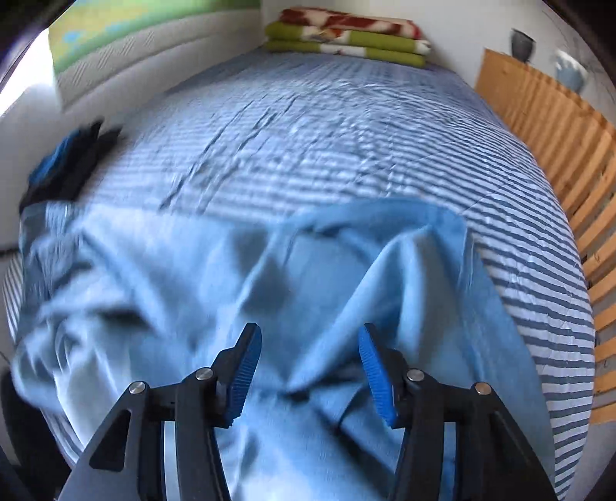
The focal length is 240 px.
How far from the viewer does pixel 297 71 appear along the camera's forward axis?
21.73 inches

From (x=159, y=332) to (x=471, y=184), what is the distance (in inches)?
16.27

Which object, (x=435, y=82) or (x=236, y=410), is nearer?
(x=236, y=410)

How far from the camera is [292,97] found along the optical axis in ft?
1.338

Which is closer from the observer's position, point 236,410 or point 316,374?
point 236,410

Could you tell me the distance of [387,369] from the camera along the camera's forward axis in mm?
77

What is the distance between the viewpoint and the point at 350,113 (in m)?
0.366

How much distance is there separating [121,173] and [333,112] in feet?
1.425

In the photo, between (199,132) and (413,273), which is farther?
(199,132)

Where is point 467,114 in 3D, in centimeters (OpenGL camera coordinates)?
(40.0, 37.7, -40.8)

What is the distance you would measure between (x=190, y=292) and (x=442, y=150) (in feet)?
1.334

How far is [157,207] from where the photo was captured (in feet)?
0.899

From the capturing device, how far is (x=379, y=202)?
0.747ft

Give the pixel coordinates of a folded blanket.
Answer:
(346, 39)

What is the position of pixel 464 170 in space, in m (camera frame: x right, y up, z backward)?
(0.240, 0.143, -0.288)

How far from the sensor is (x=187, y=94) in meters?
0.519

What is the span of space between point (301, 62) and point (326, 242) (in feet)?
2.710

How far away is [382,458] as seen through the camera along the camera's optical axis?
0.111 m
